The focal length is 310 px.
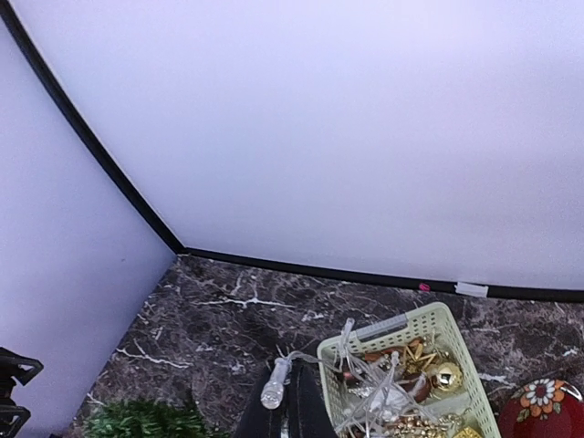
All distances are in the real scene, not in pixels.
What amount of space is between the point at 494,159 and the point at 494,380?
1.078 ft

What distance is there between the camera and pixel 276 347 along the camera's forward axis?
22.47 inches

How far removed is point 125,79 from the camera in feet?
1.671

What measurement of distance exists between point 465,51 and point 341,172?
0.257 m

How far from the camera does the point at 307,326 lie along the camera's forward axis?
0.578m

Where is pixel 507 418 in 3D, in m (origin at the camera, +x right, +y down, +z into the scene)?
(0.320, 0.284, 0.303)

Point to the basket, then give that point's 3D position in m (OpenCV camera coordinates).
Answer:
[427,321], at (0.224, 0.158, 0.434)

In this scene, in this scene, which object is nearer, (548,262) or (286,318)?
(548,262)

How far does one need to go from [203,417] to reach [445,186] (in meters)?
0.584

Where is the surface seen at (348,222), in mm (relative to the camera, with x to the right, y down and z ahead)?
(113, 4, 541)

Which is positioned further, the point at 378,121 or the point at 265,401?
the point at 378,121

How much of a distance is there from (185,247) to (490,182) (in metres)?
0.854

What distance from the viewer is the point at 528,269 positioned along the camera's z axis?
1.372 feet

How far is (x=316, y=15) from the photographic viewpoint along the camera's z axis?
30.4 centimetres

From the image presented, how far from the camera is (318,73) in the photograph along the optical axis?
361 mm

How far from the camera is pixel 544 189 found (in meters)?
0.314

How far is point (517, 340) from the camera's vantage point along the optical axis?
38.1 centimetres

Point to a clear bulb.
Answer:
(274, 388)

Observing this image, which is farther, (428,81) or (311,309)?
(311,309)
